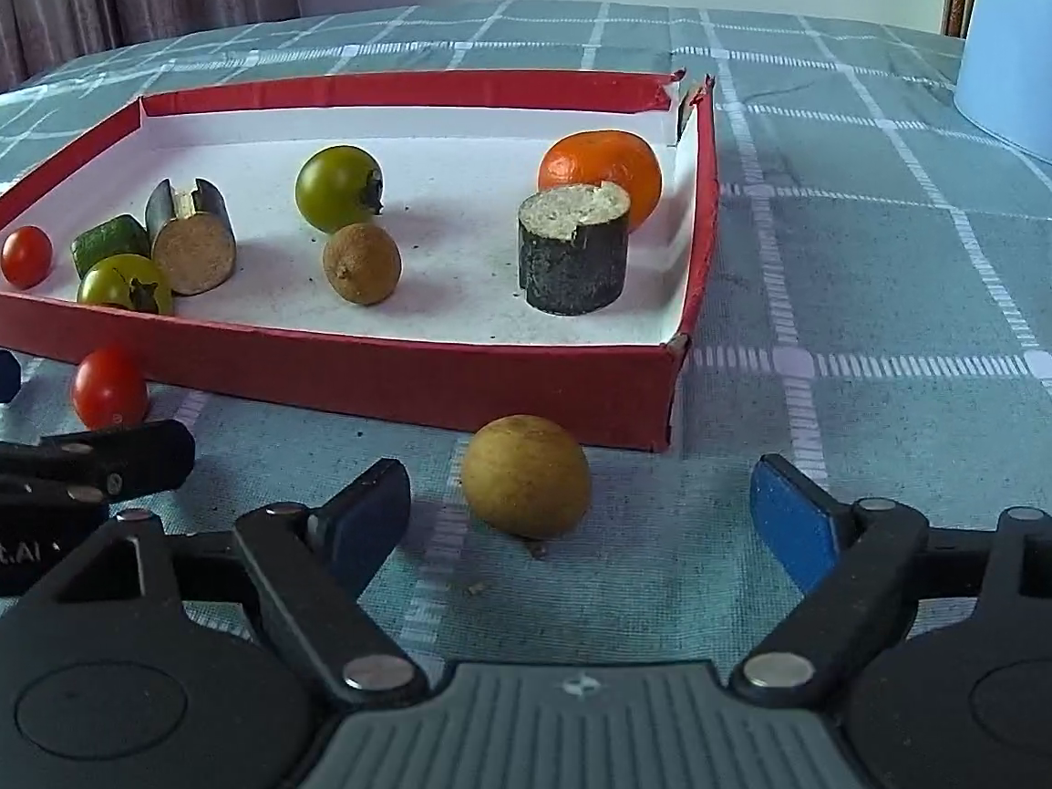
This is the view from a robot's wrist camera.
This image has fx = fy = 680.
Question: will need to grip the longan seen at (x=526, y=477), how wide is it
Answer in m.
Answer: 0.03 metres.

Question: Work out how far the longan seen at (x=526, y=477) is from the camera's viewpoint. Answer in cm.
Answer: 14 centimetres.

